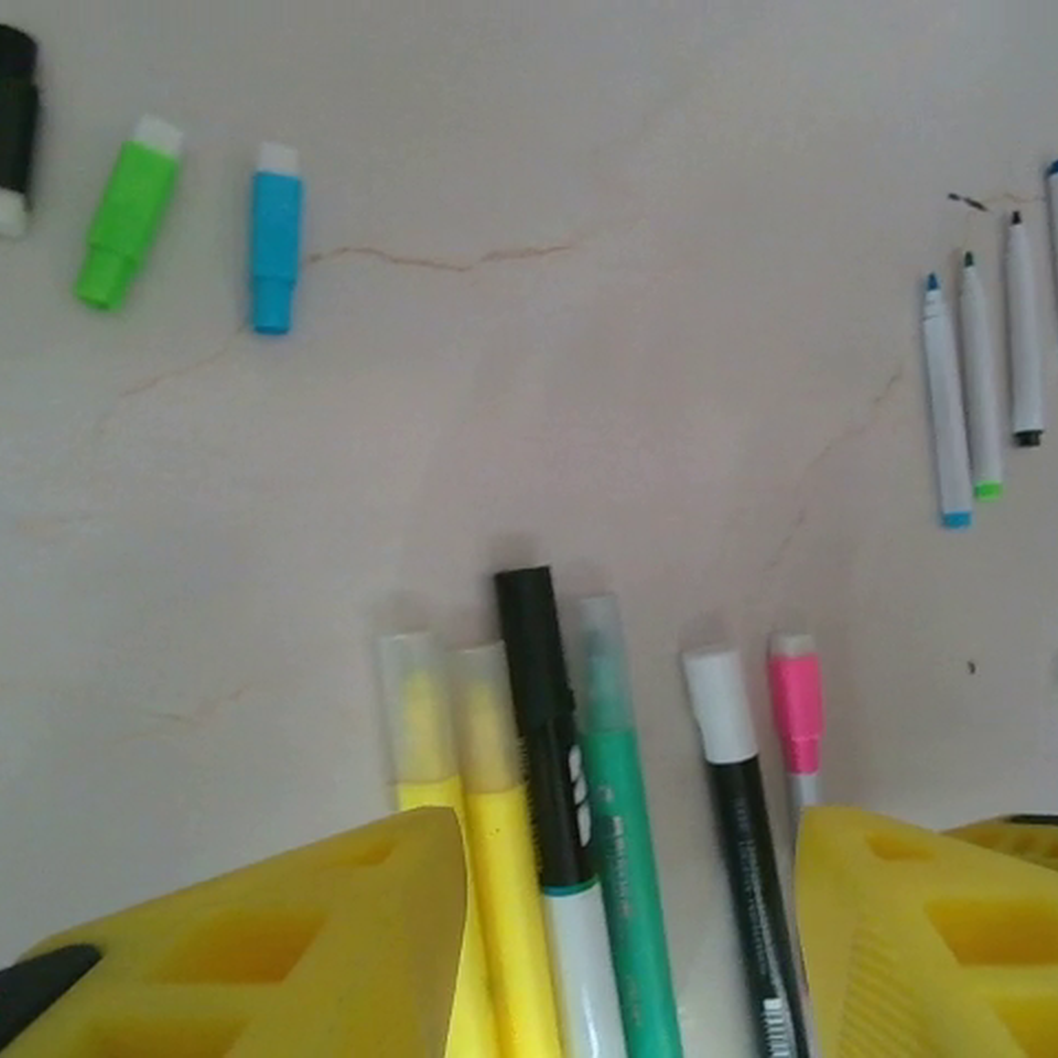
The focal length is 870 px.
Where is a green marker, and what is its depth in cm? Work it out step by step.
Position in the image: (133, 208)
Endpoints: (94, 304), (165, 121)
Apparent size = √((165 - 94)² + (304 - 121)²) = 196 px
Real size ≈ 4.3 cm
Depth = focal length · real size / apparent size = 870 · 4.3 / 196 = 19.1 cm
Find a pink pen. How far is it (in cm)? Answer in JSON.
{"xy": [794, 666], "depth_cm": 25.4}
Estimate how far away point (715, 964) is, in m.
0.250
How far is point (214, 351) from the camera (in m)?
0.198
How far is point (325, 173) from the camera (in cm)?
21.1
